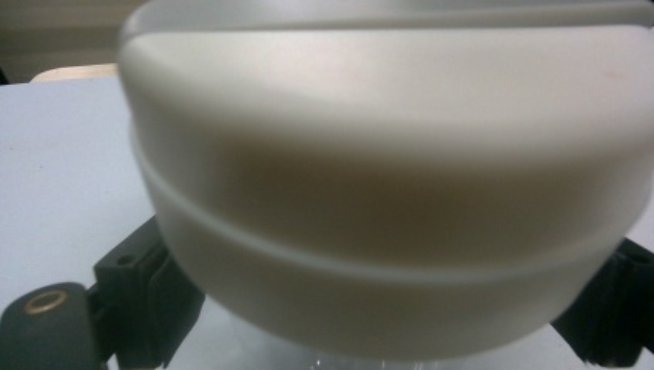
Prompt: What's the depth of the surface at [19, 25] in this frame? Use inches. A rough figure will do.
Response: 41 in

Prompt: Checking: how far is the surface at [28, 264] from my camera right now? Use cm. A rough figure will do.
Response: 15 cm

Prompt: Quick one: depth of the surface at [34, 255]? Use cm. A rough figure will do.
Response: 16 cm

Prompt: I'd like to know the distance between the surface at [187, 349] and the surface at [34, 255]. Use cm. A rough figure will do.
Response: 10 cm

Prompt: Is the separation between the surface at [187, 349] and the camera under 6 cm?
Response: nope

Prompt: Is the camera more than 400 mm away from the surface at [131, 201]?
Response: nope

